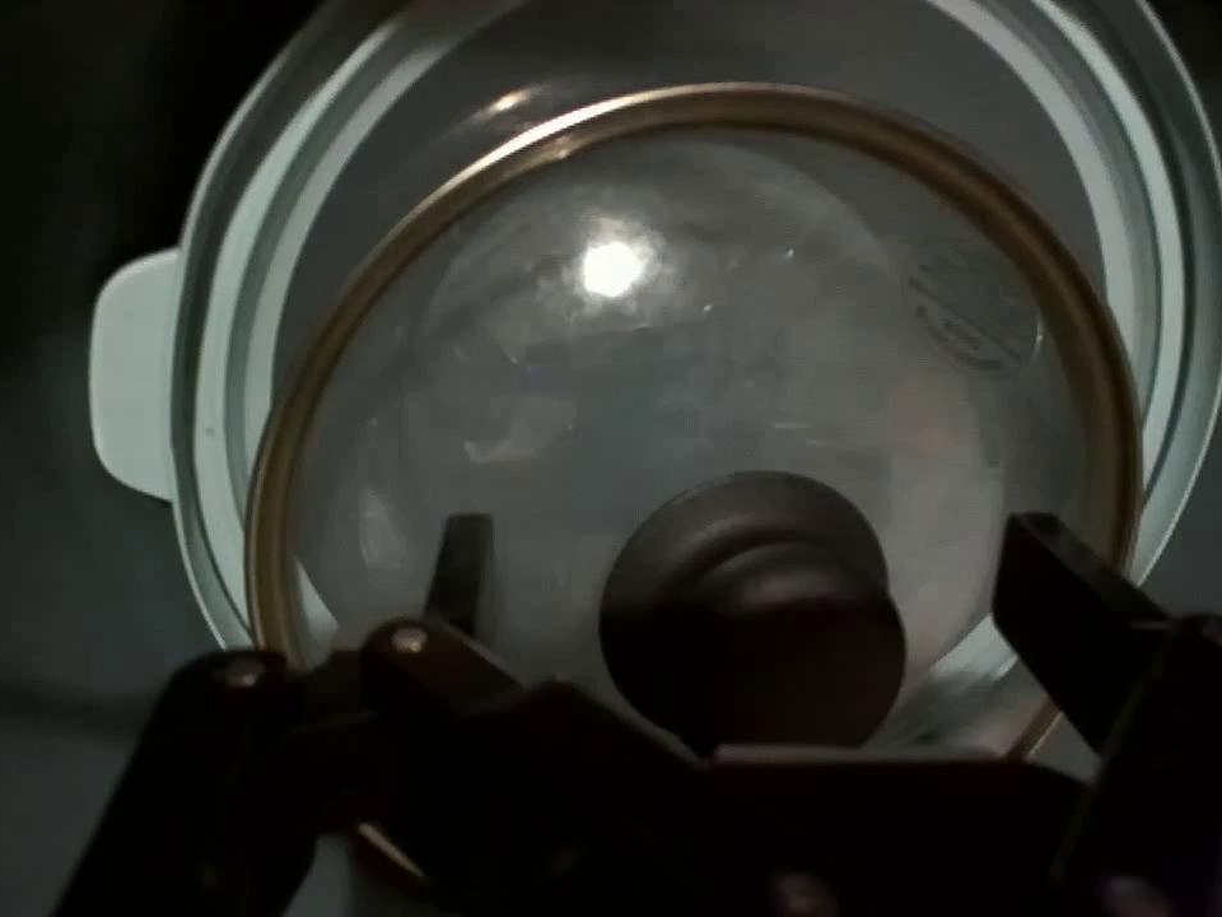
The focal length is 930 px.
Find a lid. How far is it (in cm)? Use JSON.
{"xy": [648, 316], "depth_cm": 17.9}
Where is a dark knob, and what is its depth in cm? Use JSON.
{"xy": [750, 619], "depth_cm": 16.2}
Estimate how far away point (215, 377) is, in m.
0.171
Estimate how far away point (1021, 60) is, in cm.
18.0
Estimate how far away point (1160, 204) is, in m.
0.190
